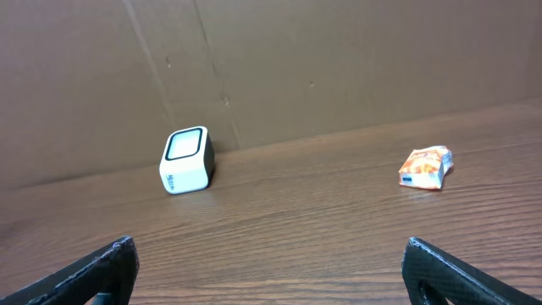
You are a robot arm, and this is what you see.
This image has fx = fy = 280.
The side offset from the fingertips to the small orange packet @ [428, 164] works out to 8.5 inches right.
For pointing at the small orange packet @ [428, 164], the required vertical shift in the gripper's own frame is down.
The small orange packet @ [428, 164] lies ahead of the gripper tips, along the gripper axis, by 10.3 inches.
